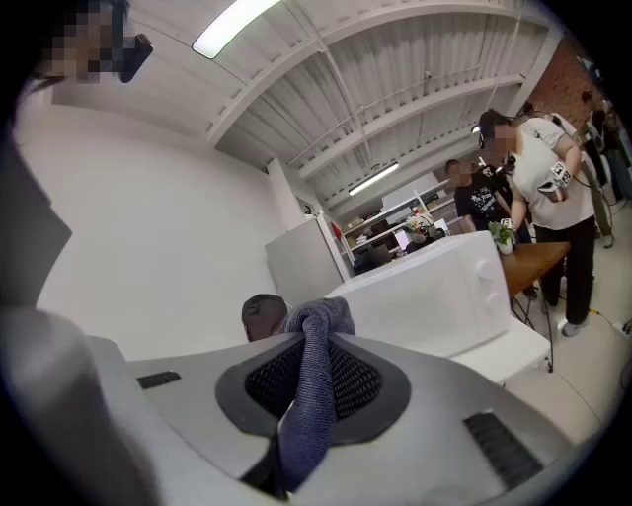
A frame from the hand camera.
Question: I'd like the distance from the camera to the microwave seen at <434, 301>. Give it in centimetres. Just the number.
Answer: 26.7

Question: What distance separates pixel <291, 213> from the camera in centimetres? Just the number.
Answer: 181.1

Question: the depth at pixel <433, 274> in centimetres? Just the number.
Answer: 26.7

Question: What's the distance to pixel <367, 315> from the camera position in centimetres? Just the number.
Answer: 33.5

Question: Between pixel <433, 274> and pixel <367, 315>, how far is it in centimetres? Just the number.
Answer: 17.6

